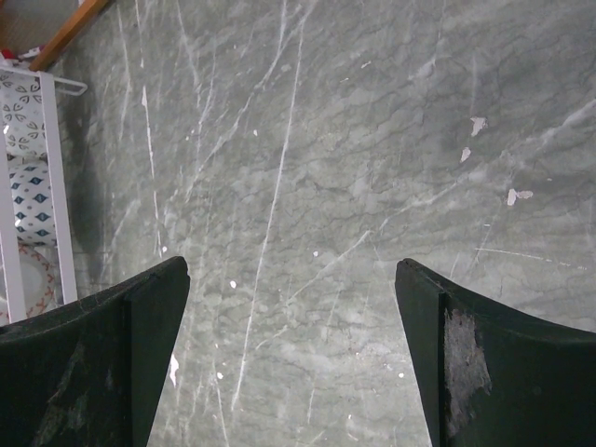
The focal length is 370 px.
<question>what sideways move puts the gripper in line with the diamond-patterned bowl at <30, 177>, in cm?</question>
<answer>33.1 cm left, approximately.</answer>
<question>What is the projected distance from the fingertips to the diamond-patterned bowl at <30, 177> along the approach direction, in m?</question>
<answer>The diamond-patterned bowl at <30, 177> is 0.237 m ahead.</answer>
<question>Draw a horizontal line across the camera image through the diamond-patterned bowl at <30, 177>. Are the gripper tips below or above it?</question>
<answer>The gripper tips appear below the diamond-patterned bowl at <30, 177> in the camera image.</answer>
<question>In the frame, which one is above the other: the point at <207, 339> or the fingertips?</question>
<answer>The fingertips appear above the point at <207, 339> in the frame.</answer>
